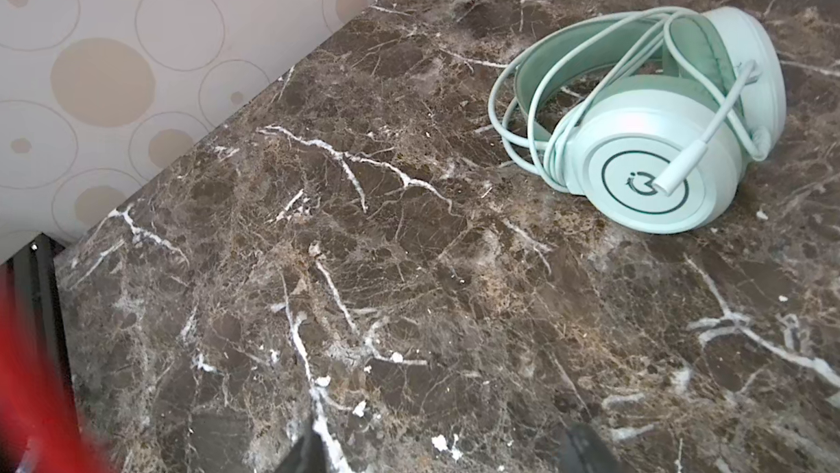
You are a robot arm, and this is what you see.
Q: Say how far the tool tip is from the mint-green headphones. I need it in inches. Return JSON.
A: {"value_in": 8.8}
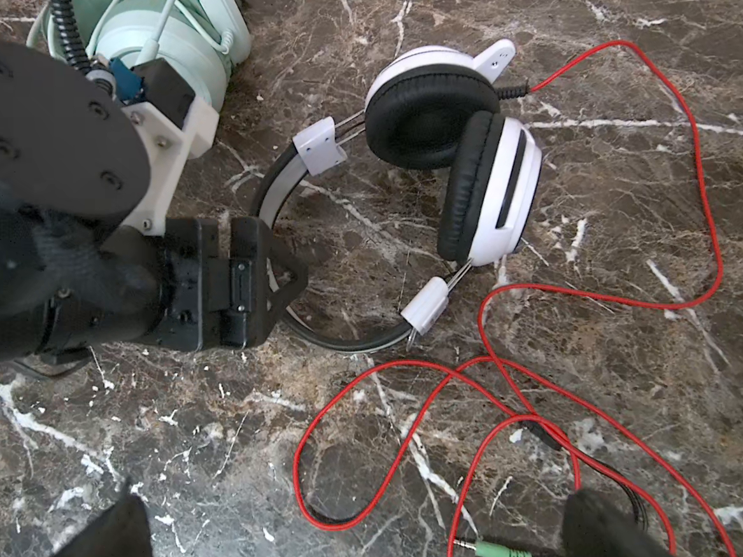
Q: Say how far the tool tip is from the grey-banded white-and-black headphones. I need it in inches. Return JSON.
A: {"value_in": 10.5}
